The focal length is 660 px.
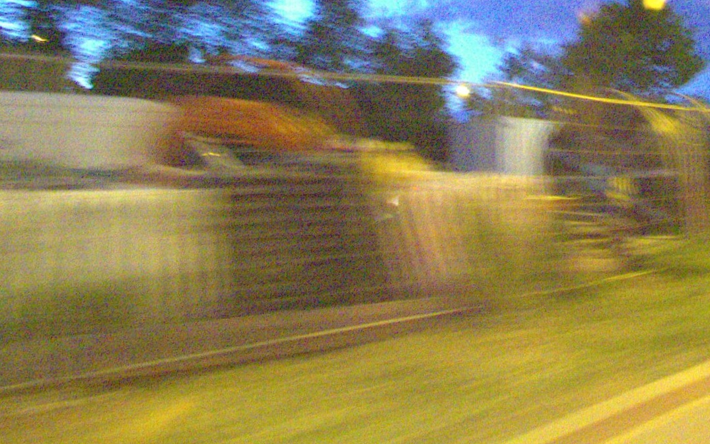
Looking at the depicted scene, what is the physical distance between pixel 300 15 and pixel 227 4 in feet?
7.81

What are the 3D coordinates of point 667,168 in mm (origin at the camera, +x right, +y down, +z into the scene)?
(3579, -573, 7148)

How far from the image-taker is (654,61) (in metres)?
27.8

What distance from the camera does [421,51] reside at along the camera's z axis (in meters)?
20.7

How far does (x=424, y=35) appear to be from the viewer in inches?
824

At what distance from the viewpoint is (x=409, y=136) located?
20.6 meters

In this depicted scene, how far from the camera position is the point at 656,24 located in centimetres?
2580

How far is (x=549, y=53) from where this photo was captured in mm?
24812

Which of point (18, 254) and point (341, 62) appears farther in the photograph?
point (341, 62)

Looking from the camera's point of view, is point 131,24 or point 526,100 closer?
point 131,24

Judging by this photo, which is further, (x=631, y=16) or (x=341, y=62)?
(x=631, y=16)

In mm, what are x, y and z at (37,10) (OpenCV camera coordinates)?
(-7201, -4686, 15581)

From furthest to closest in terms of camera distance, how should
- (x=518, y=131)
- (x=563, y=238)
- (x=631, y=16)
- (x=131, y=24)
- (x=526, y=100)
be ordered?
(x=631, y=16), (x=526, y=100), (x=518, y=131), (x=131, y=24), (x=563, y=238)

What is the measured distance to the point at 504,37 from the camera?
1893 centimetres

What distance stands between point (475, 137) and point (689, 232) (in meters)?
12.6

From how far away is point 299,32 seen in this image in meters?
19.9

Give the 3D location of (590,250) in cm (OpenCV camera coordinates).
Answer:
(233, 28, 633)

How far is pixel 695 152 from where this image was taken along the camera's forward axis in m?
8.87

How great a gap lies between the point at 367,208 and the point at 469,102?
21580mm

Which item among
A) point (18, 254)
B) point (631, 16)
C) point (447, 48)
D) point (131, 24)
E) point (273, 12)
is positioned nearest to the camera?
point (18, 254)

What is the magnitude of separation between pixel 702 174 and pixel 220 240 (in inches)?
236

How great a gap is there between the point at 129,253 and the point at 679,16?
2570cm

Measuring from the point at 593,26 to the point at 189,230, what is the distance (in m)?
24.6
